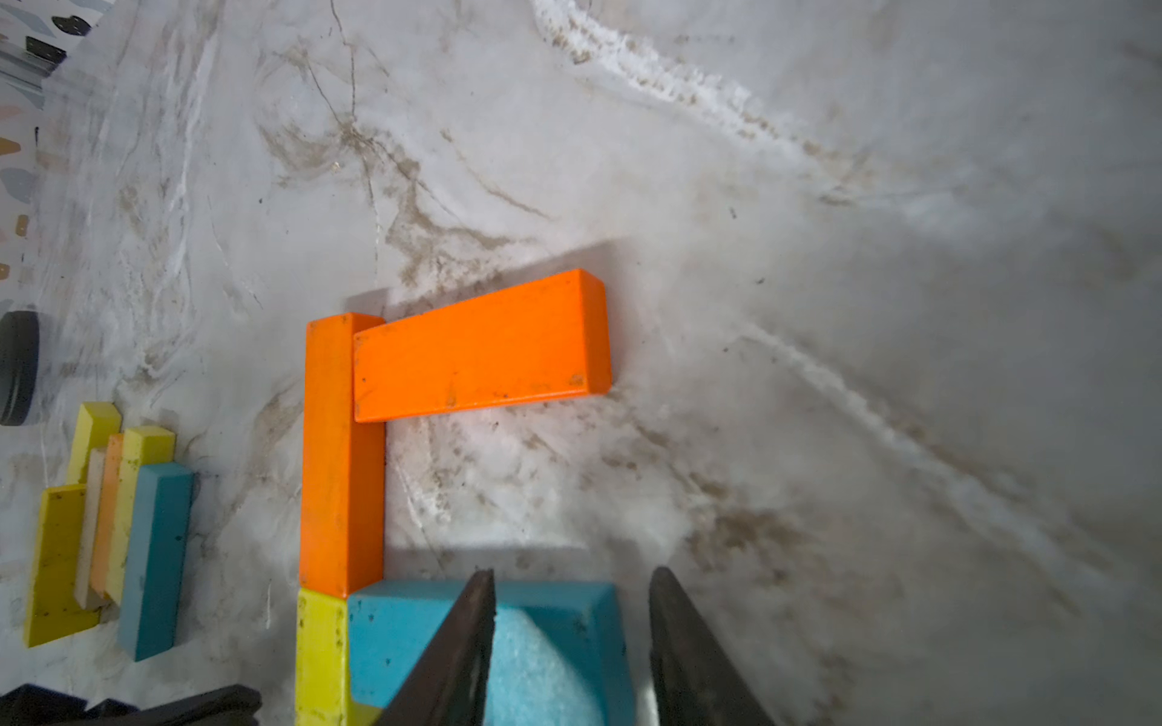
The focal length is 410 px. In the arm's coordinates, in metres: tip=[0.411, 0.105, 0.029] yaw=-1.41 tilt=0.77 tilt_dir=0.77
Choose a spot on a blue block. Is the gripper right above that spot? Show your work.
Blue block: pixel (155, 561)
Going straight down, the gripper lands at: (576, 591)
Error right in the picture ≈ -0.249 m
Error up in the picture ≈ -0.031 m (measured in the arm's xy plane; from this camera angle, the point appears above the landing spot)
Picture right, in the arm's axes = (cos(yaw), sin(yaw)) = (cos(-1.41), sin(-1.41)) = (0.160, -0.987)
Picture up, in the arm's axes = (-sin(yaw), cos(yaw)) = (0.987, 0.160)
Move = error right × picture right + error up × picture up = -0.249 × (0.160, -0.987) + (-0.031) × (0.987, 0.160) = (-0.070, 0.241) m
Target = tip + move = (0.411, 0.105) + (-0.070, 0.241) = (0.341, 0.346) m
Length of the move = √((-0.070)² + 0.241²) = 0.251 m
Lined up (within 0.02 m)? 0.251 ≥ 0.02, so no
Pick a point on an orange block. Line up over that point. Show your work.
Orange block: pixel (341, 530)
Going straight down, the gripper lands at: (576, 591)
Error right in the picture ≈ -0.087 m
Error up in the picture ≈ 0.003 m
Picture right, in the arm's axes = (cos(yaw), sin(yaw)) = (cos(-1.41), sin(-1.41)) = (0.160, -0.987)
Picture up, in the arm's axes = (-sin(yaw), cos(yaw)) = (0.987, 0.160)
Move = error right × picture right + error up × picture up = -0.087 × (0.160, -0.987) + 0.003 × (0.987, 0.160) = (-0.011, 0.086) m
Target = tip + move = (0.411, 0.105) + (-0.011, 0.086) = (0.400, 0.191) m
Length of the move = √((-0.011)² + 0.086²) = 0.087 m
Lined up already (within 0.02 m)? 0.087 ≥ 0.02, so no
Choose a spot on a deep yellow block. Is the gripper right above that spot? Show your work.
Deep yellow block: pixel (147, 447)
Going straight down, the gripper lands at: (576, 591)
Error right in the picture ≈ -0.271 m
Error up in the picture ≈ 0.023 m
Picture right, in the arm's axes = (cos(yaw), sin(yaw)) = (cos(-1.41), sin(-1.41)) = (0.160, -0.987)
Picture up, in the arm's axes = (-sin(yaw), cos(yaw)) = (0.987, 0.160)
Move = error right × picture right + error up × picture up = -0.271 × (0.160, -0.987) + 0.023 × (0.987, 0.160) = (-0.021, 0.271) m
Target = tip + move = (0.411, 0.105) + (-0.021, 0.271) = (0.390, 0.376) m
Length of the move = √((-0.021)² + 0.271²) = 0.272 m
Lined up (within 0.02 m)? 0.272 ≥ 0.02, so no
